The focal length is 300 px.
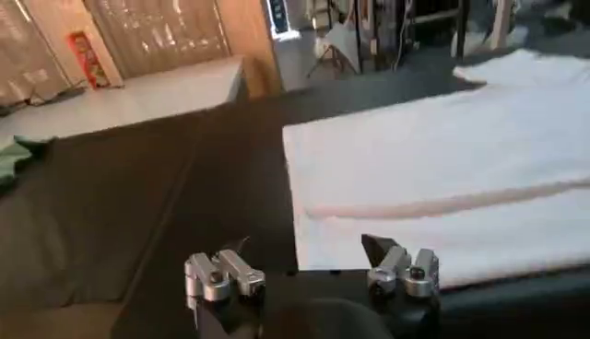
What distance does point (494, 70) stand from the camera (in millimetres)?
586

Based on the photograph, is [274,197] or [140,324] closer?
[140,324]

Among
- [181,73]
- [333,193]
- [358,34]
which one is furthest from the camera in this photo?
[358,34]

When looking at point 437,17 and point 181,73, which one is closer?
point 181,73

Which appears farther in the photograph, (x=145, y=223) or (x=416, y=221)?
(x=145, y=223)

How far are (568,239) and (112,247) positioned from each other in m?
0.486

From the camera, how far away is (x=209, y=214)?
402 mm

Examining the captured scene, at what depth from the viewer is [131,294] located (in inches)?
12.51

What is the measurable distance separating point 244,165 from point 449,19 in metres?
4.102

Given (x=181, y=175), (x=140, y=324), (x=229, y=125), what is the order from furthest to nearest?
1. (x=229, y=125)
2. (x=181, y=175)
3. (x=140, y=324)

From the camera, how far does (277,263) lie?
31.0cm

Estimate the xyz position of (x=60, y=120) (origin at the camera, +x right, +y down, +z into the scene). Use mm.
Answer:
(-745, -159, 967)

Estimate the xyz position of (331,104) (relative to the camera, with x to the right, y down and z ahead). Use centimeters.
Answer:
(7.9, -13.2, 61.8)

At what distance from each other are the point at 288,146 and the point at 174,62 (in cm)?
111.7

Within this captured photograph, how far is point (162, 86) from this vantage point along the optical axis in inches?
41.41

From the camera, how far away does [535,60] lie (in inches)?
22.91

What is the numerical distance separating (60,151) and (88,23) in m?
0.872

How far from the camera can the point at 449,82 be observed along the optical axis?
58.5cm

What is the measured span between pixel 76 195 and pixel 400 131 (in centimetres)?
55.3

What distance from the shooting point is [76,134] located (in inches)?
32.03

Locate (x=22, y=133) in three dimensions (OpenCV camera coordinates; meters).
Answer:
(-0.835, -0.113, 0.934)

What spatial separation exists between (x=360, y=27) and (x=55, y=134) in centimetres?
334.1

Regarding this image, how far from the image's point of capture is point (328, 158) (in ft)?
1.468
